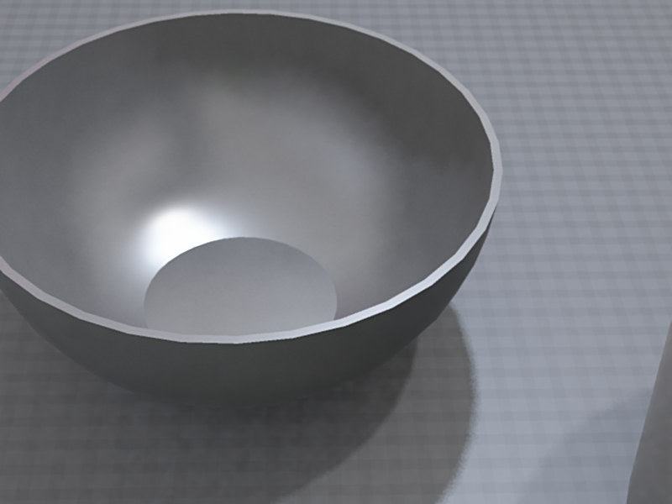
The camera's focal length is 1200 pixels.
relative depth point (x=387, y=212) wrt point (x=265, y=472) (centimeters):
7.0
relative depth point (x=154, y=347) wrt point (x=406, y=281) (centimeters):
-10.4
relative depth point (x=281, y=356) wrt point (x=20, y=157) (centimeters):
-9.3
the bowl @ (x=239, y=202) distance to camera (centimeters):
50.6
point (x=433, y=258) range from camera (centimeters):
45.3
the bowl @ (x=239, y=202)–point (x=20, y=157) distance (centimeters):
9.6
